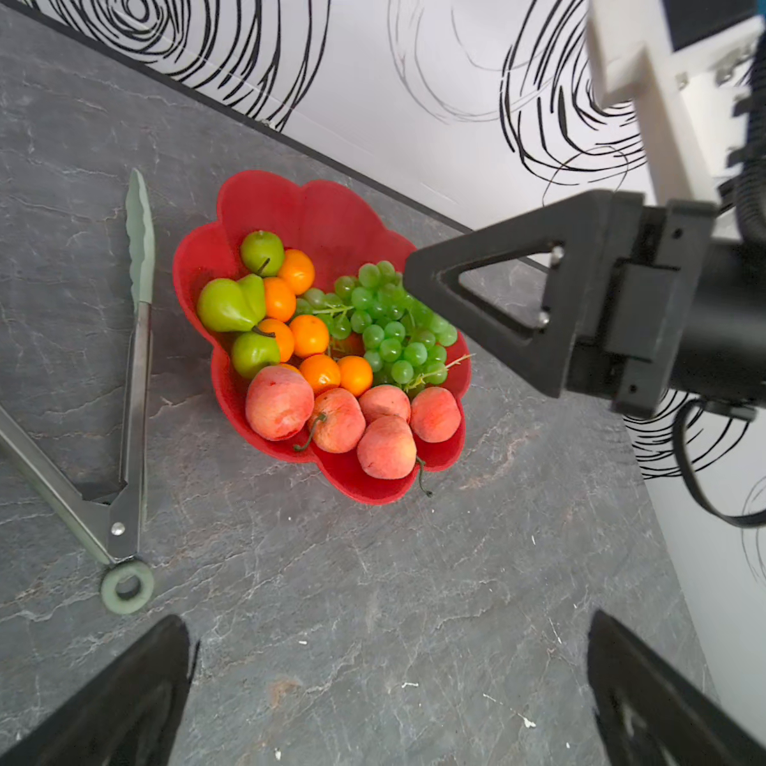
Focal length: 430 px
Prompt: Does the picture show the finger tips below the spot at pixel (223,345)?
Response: yes

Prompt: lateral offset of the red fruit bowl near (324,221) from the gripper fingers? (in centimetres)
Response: left by 5.3 centimetres

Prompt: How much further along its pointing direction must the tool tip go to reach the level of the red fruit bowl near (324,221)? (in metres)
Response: 0.335 metres

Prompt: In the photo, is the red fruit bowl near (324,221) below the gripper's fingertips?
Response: no

